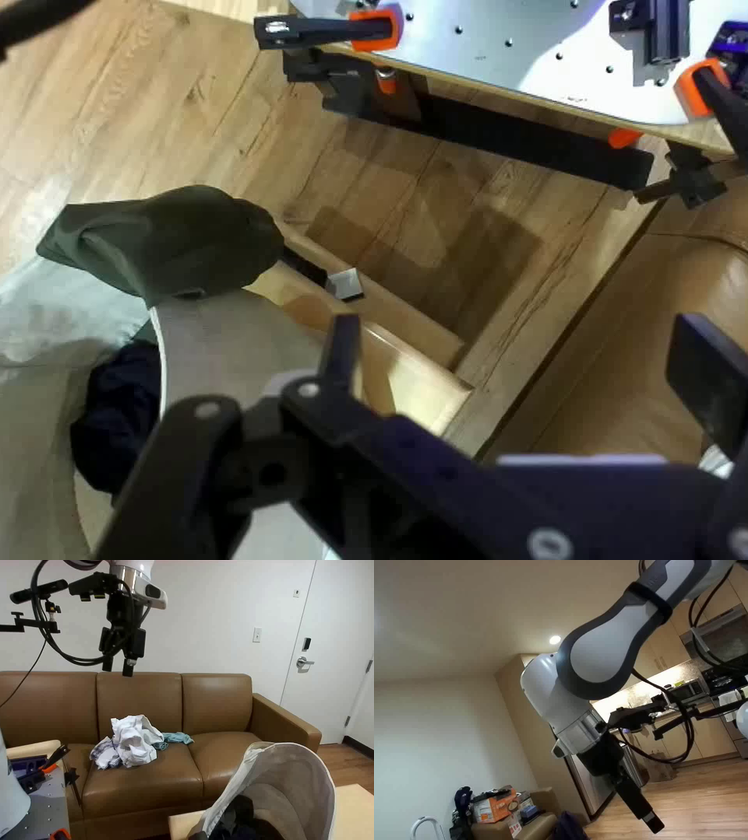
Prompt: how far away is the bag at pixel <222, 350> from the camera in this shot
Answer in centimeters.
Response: 51.8 centimetres.

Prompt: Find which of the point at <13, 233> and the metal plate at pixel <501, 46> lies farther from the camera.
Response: The point at <13, 233>.

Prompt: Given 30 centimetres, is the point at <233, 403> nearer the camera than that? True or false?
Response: True.

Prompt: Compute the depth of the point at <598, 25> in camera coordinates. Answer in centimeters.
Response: 41.8 centimetres.

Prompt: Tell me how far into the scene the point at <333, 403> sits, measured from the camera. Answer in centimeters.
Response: 11.3 centimetres.

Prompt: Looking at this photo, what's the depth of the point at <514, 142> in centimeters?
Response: 103.5 centimetres.

